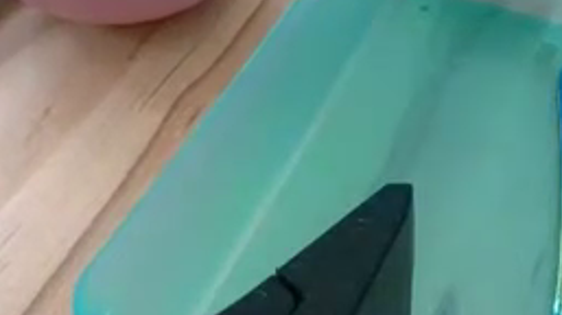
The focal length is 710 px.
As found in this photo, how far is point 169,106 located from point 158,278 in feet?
0.36

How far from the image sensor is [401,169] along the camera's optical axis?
0.998ft

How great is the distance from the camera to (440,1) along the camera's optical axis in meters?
0.36

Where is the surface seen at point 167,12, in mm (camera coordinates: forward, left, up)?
(346, 51, 68)

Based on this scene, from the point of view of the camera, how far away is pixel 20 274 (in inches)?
11.76

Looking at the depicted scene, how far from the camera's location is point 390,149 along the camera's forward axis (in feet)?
1.02

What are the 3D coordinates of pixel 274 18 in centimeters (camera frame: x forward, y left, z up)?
(37.0, 0.2, 7.1)

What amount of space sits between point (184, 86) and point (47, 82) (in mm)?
63

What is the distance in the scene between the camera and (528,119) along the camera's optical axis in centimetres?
31.1

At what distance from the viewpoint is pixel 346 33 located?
330mm

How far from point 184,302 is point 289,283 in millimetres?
207

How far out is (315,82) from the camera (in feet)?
1.04

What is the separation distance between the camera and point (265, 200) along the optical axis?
0.992ft

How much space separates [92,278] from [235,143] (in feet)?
0.25

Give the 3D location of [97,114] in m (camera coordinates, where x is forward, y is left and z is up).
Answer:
(0.343, 0.079, 0.020)

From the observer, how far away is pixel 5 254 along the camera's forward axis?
30.4 cm

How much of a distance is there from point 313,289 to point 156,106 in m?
0.28

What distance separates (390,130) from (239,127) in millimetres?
79
